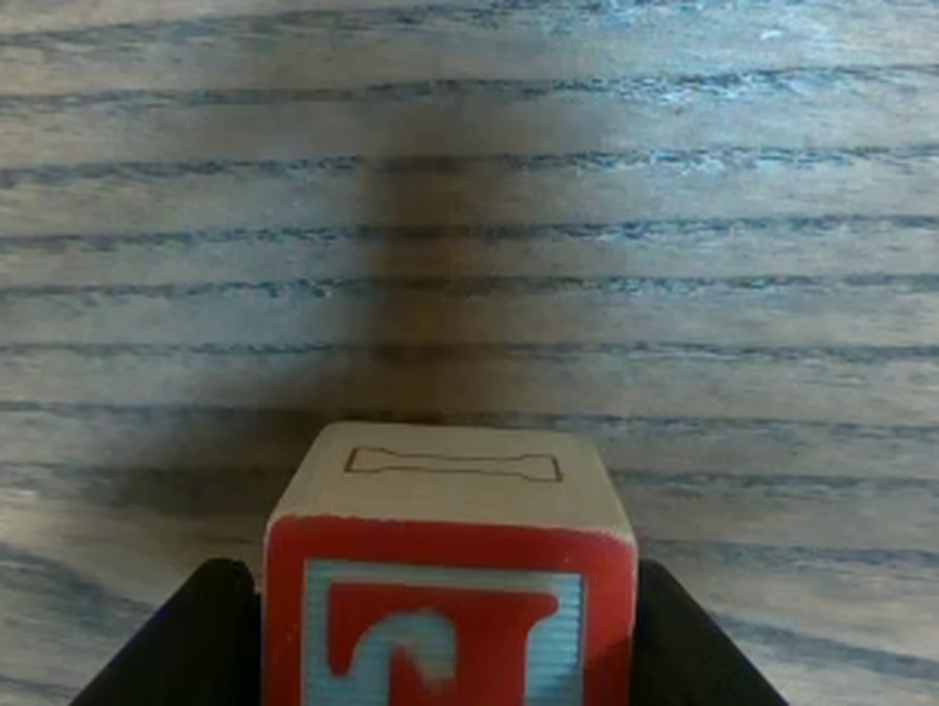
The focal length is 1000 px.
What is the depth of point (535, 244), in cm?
10.7
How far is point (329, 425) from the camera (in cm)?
10.8
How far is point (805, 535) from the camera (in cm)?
10.8
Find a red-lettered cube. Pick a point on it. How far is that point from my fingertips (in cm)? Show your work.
Where the fingertips would meet: at (398, 619), depth ≈ 9.5 cm
Red-lettered cube: at (449, 597), depth ≈ 7.8 cm
Ahead = object depth − fingertip depth = 7.8 − 9.5 = -1.7 cm
Right of the fingertips ≈ 0.4 cm
Down from the fingertips ≈ -0.8 cm
Total distance = √(ahead² + right² + down²) = √((-1.7)² + 0.4² + (-0.8)²) = 1.9 cm
